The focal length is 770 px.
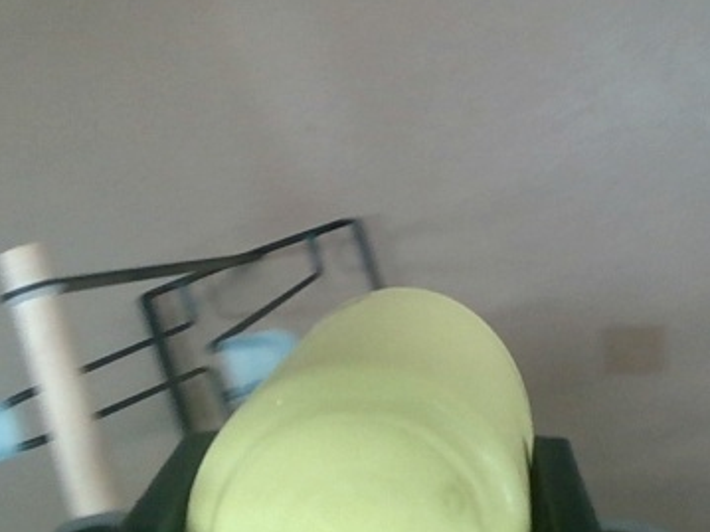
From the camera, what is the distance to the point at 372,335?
0.160m

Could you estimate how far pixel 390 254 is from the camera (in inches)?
15.85

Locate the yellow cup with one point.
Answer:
(360, 503)

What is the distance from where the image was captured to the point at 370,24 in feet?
1.301

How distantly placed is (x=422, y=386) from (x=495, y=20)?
288 mm

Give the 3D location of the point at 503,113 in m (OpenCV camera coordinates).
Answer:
(0.076, -0.077, 0.380)

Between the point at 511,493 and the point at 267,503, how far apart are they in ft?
0.133

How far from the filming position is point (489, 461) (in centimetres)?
13.0

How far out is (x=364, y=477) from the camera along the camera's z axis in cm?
13.1

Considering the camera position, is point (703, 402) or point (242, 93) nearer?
point (703, 402)

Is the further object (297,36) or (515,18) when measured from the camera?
(297,36)

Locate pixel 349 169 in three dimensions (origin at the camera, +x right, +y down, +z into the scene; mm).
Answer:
(-3, -52, 406)

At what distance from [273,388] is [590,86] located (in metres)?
0.284

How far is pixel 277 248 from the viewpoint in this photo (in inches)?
16.49

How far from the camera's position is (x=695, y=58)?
350 millimetres

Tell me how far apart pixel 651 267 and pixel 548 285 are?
51 millimetres

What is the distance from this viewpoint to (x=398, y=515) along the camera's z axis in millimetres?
130

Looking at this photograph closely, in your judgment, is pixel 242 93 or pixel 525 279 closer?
pixel 525 279
